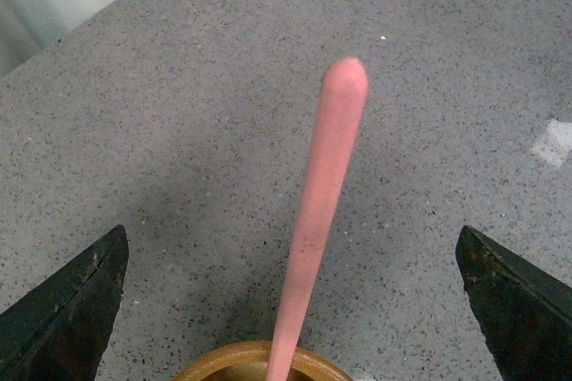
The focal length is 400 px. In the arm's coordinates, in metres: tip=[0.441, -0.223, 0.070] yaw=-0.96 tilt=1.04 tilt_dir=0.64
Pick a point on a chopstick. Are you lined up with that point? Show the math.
Chopstick: at (322, 192)
Going straight down, the gripper lands at: (281, 235)
Error right in the picture ~ 0.009 m
Error up in the picture ~ 0.002 m
Picture right, in the arm's axes = (cos(yaw), sin(yaw)) = (cos(-0.96), sin(-0.96)) = (0.574, -0.819)
Picture up, in the arm's axes = (-sin(yaw), cos(yaw)) = (0.819, 0.574)
Move = error right * picture right + error up * picture up = 0.009 * (0.574, -0.819) + 0.002 * (0.819, 0.574) = (0.007, -0.006) m
Target = tip + move = (0.441, -0.223) + (0.007, -0.006) = (0.448, -0.229) m
Distance to move = sqrt(0.007**2 + (-0.006)**2) = 0.009 m
Lined up (within 0.02 m)? 0.009 < 0.02, so yes
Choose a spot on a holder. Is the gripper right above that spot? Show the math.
Holder: at (221, 364)
Going straight down, the gripper lands at: (281, 235)
Error right in the picture ~ -0.019 m
Error up in the picture ~ -0.028 m
Picture right, in the arm's axes = (cos(yaw), sin(yaw)) = (cos(-0.96), sin(-0.96)) = (0.574, -0.819)
Picture up, in the arm's axes = (-sin(yaw), cos(yaw)) = (0.819, 0.574)
Move = error right * picture right + error up * picture up = -0.019 * (0.574, -0.819) + (-0.028) * (0.819, 0.574) = (-0.034, -0.001) m
Target = tip + move = (0.441, -0.223) + (-0.034, -0.001) = (0.407, -0.224) m
Distance to move = sqrt((-0.034)**2 + (-0.001)**2) = 0.034 m
Lined up (within 0.02 m)? 0.034 >= 0.02, so no
